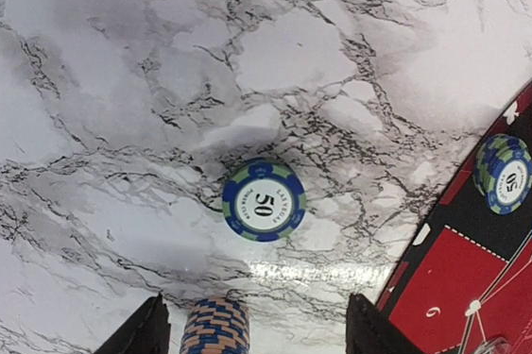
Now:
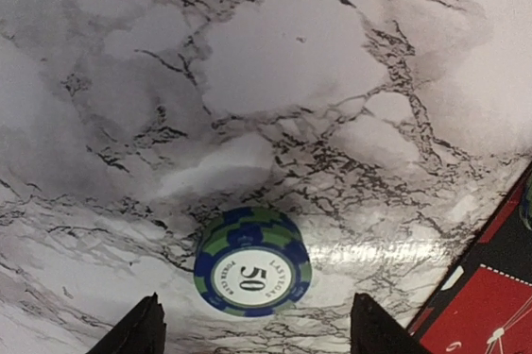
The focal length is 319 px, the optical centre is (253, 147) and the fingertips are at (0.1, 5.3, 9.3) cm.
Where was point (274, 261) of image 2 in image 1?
[280, 189]
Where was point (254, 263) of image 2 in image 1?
[266, 191]
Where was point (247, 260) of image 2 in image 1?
[261, 188]
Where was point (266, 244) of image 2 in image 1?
[275, 176]
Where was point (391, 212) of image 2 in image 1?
[365, 169]
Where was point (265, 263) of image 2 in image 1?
[273, 191]
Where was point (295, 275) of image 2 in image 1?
[294, 203]
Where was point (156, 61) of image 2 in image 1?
[207, 54]
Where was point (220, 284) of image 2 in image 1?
[241, 209]
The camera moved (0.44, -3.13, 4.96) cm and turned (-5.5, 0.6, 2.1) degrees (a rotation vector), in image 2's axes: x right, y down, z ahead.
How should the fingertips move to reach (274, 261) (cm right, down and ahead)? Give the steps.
In image 1: (280, 189)
Lens distortion: small
Without the rotation = (280, 189) rotated by (5.5, -0.6, -2.1) degrees = (277, 157)
Parallax in y = 157 - 261 = -104 px
Pixels from centre = 157 - 147 = 10 px
Depth = (focal length × move down - pixels from centre × move ahead) / parallax = (319 × (-3.13) - 10 × 4.96) / (-104) = (-998.47 - 49.6) / (-104) = -1048.07 / (-104) = 10.1 cm
Right of the camera ≈ 0.7 cm
Down from the camera ≈ 3.8 cm
From the fingertips = (right, down, depth) - fingertips = (0.7, 3.8, 10.1) - (0.1, 5.3, 9.3) = (0.6, -1.5, 0.8) cm
If I closed now, would that point be between the fingertips? maybe
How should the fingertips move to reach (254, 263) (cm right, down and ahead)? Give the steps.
In image 1: (266, 191)
Lens distortion: small
Without the rotation = (266, 191) rotated by (5.5, -0.6, -2.1) degrees = (264, 160)
Parallax in y = 160 - 263 = -103 px
Pixels from centre = 160 - 147 = 13 px
Depth = (focal length × move down - pixels from centre × move ahead) / parallax = (319 × (-3.13) - 13 × 4.96) / (-103) = (-998.47 - 64.48) / (-103) = -1062.95 / (-103) = 10.3 cm
Right of the camera ≈ 0.0 cm
Down from the camera ≈ 3.9 cm
From the fingertips = (right, down, depth) - fingertips = (0.0, 3.9, 10.3) - (0.1, 5.3, 9.3) = (-0.1, -1.4, 1.0) cm
If I closed now, would that point be between the fingertips? maybe
